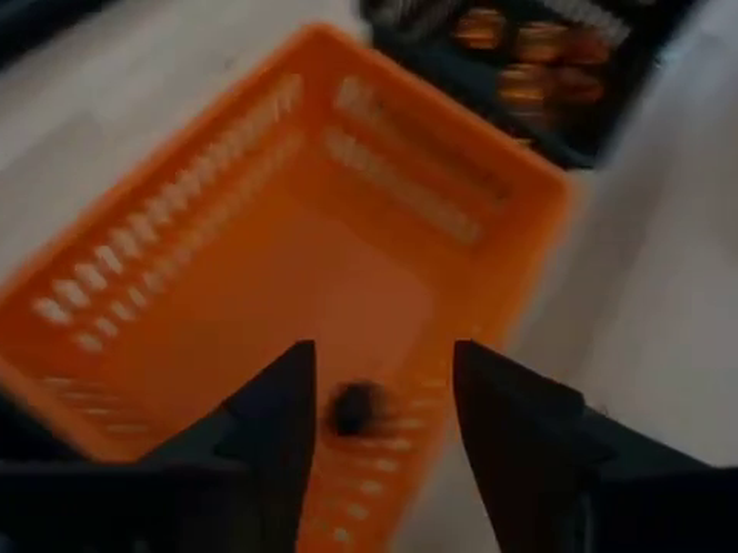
| the small black trinket at (351,410) sideways distance from gripper (meters; count right as positive) | -0.010 |
| distance camera to the small black trinket at (351,410) (meters) | 0.166 |
| Up/down (gripper camera) from the gripper axis to the small black trinket at (351,410) | down |
